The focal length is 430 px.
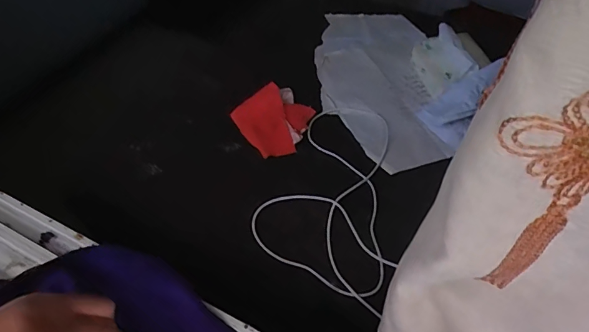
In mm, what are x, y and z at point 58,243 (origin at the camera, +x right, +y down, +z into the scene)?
(-226, 74, 409)

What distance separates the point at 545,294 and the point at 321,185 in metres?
0.381

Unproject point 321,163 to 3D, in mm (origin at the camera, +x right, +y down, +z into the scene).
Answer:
(38, -3, 590)

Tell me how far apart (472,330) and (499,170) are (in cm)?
13.8

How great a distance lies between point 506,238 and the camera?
0.599 feet

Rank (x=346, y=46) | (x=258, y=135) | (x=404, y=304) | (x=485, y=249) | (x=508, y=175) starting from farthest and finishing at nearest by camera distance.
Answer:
(x=346, y=46) > (x=258, y=135) > (x=404, y=304) > (x=485, y=249) > (x=508, y=175)

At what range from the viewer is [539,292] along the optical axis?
0.705 ft

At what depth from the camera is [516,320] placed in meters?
0.232

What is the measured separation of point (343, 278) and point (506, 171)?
34.6cm

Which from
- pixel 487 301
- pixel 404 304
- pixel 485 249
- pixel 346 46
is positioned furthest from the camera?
pixel 346 46

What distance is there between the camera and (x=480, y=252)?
0.637ft

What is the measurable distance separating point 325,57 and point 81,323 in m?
0.597

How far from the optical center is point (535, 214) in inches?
6.74

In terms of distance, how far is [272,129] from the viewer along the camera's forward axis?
61.6cm

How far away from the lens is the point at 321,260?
1.638ft

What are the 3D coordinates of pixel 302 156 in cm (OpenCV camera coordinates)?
(1.2, -1.3, 59.8)

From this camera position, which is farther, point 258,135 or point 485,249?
point 258,135

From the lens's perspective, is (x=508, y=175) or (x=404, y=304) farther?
(x=404, y=304)

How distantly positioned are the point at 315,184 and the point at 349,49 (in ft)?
1.014

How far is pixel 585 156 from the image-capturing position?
142mm

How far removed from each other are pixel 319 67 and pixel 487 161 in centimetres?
59.7

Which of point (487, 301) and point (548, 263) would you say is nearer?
point (548, 263)

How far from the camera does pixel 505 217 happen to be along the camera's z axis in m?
0.171
